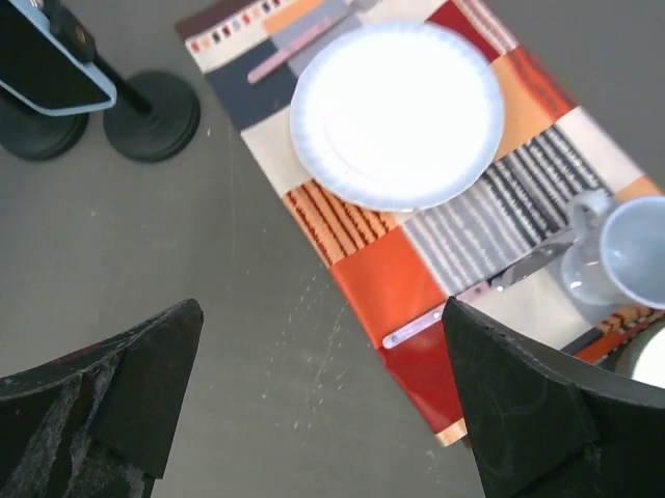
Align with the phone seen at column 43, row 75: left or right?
left
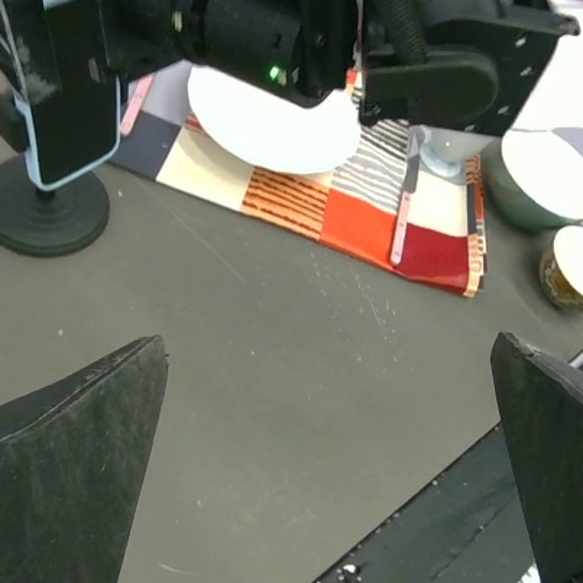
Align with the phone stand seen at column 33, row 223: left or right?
left
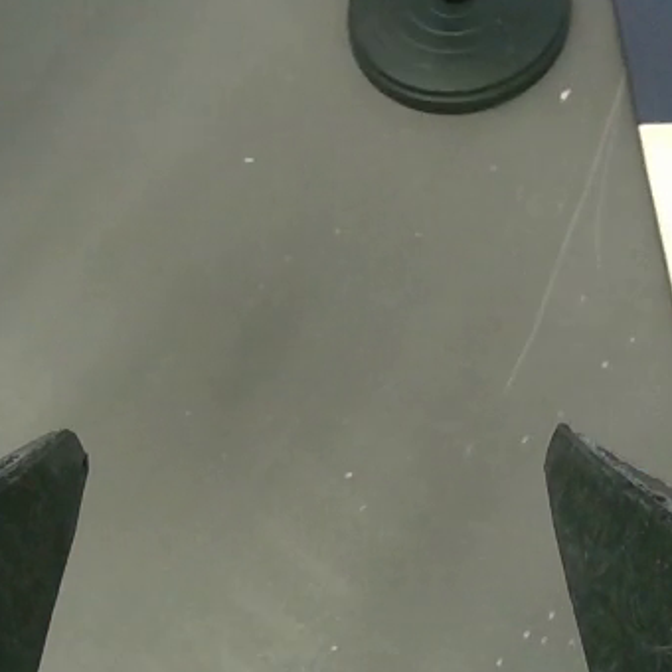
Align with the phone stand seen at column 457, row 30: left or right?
right
